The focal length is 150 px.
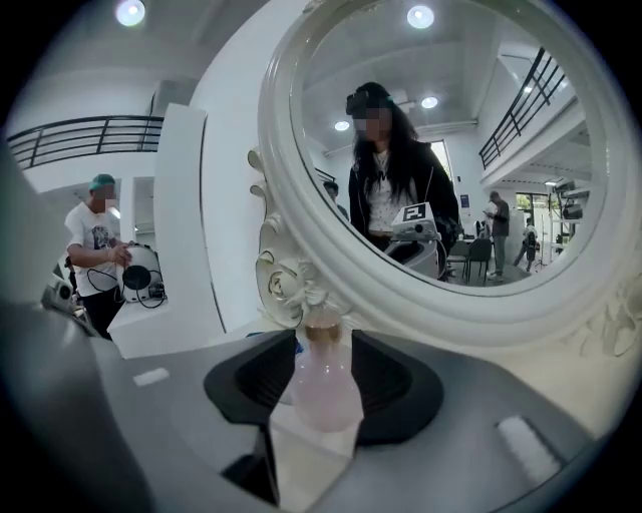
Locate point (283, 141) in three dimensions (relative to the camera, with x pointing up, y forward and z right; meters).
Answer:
(0.155, 0.179, -0.053)

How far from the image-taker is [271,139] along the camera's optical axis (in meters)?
0.18

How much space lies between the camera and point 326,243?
0.506 feet

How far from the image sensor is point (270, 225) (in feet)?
0.71

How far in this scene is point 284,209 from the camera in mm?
183

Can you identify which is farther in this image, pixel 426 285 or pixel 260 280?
pixel 260 280

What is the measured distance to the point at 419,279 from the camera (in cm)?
13.4

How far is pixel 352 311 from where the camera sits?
164 mm

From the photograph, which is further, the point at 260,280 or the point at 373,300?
the point at 260,280

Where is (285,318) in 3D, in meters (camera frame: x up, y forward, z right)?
(-0.106, 0.234, -0.059)

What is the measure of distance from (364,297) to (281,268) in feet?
0.40

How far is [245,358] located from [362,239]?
14.5cm

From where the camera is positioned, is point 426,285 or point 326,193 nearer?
point 426,285

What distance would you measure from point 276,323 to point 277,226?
0.17 meters

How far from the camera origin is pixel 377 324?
141 millimetres

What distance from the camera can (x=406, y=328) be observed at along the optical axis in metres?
0.12

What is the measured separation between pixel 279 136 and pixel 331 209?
0.435 ft
